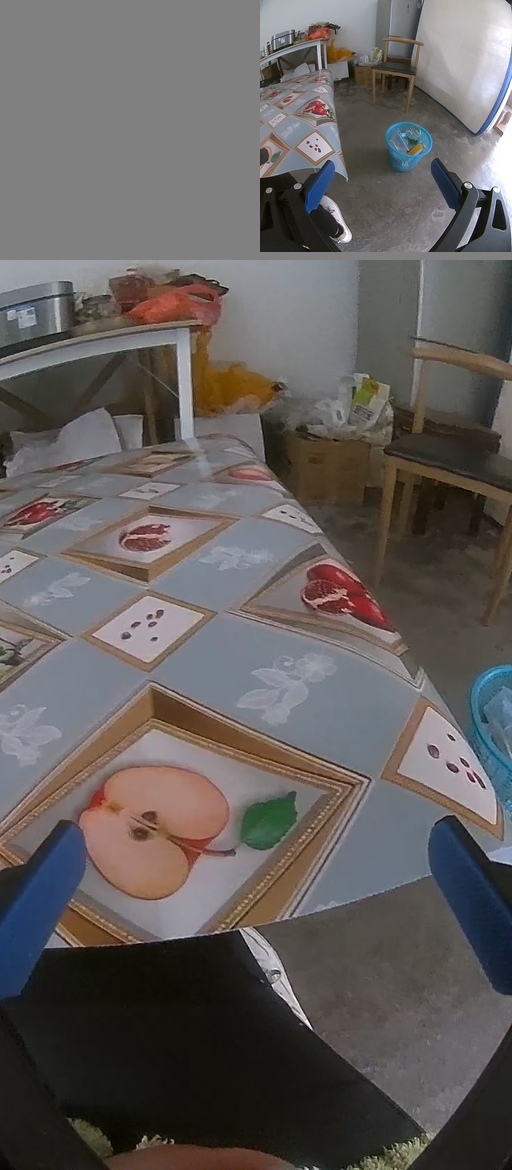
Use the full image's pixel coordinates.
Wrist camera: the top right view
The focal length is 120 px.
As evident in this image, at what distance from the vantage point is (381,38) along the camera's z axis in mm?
1647

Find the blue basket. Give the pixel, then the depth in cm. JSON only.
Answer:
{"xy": [399, 161], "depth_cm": 58.5}

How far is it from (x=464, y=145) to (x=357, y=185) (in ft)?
2.937

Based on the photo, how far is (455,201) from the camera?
6.1cm

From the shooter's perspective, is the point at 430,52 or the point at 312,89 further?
the point at 430,52

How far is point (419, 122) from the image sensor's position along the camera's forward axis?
1056 millimetres

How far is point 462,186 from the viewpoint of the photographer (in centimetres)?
6.7

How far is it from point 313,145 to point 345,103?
1.102 metres

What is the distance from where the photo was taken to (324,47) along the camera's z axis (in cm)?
116.1

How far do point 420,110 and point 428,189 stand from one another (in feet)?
2.674

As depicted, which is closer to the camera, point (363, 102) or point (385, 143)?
point (385, 143)

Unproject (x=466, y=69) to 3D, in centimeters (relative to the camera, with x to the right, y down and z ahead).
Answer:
(78.9, -55.5, 87.0)

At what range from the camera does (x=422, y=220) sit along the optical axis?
17.66 inches

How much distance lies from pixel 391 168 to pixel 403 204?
23.3 centimetres

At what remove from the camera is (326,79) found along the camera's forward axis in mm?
516

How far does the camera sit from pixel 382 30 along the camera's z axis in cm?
152.1

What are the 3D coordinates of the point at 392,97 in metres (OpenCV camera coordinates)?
(0.074, -0.344, 1.391)

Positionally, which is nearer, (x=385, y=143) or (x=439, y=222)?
(x=439, y=222)
